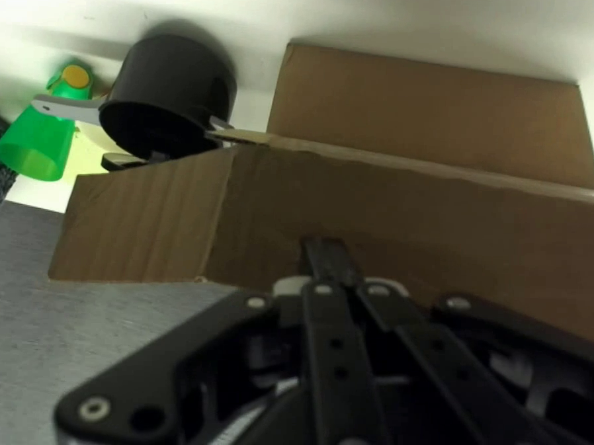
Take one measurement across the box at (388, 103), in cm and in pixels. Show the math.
Real size ~ 22.6 cm
Edges: (277, 85), (589, 137)
Size in pixels = sqrt((589 - 277)**2 + (137 - 85)**2) = 316 px
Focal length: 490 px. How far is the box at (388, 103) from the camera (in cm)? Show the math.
Depth = focal length * real size / size in pixels = 490 * 22.6 / 316 = 35.0 cm
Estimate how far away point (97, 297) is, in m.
1.095
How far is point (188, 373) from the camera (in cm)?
9.7
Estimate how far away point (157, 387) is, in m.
0.092
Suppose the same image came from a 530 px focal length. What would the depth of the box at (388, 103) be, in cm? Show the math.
Depth = focal length * real size / size in pixels = 530 * 22.6 / 316 = 37.9 cm
